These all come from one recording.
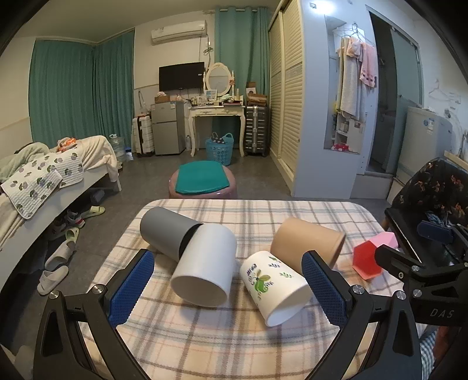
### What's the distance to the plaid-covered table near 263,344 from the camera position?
157 mm

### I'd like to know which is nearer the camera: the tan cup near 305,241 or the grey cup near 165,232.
The tan cup

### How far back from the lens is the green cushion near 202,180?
648 mm

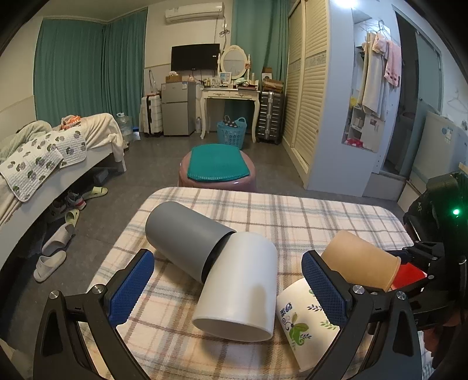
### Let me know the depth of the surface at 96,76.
1982 mm

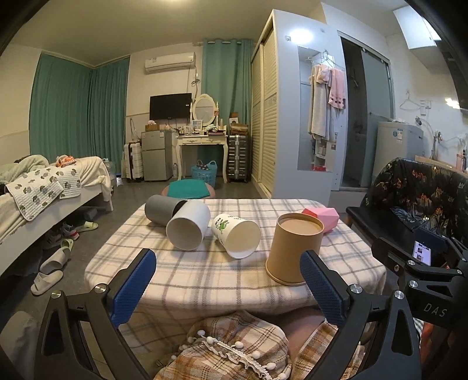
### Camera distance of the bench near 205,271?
278 mm

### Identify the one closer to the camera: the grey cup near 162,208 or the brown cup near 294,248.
The brown cup

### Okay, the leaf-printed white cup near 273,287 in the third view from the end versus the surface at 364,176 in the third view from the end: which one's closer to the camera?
The leaf-printed white cup near 273,287 in the third view from the end

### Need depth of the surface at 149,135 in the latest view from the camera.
2475 mm

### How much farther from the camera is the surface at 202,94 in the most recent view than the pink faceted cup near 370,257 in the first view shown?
2335 mm

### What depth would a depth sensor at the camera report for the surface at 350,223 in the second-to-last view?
294 mm

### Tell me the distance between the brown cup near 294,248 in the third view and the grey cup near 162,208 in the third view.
287 mm

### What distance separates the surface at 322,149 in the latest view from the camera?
1455 mm

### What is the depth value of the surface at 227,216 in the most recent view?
344 mm

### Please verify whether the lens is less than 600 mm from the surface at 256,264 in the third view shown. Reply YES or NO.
YES

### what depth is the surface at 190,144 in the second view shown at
2181 mm

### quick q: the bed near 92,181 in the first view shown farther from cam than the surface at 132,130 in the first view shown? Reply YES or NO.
NO

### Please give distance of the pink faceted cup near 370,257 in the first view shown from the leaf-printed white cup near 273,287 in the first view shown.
181 mm

